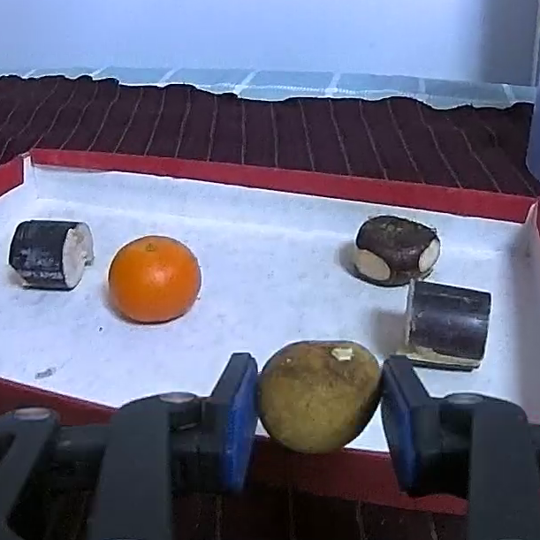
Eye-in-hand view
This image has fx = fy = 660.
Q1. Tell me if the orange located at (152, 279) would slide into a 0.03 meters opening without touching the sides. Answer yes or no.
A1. No.

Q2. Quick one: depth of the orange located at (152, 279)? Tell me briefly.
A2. It's 0.282 meters away.

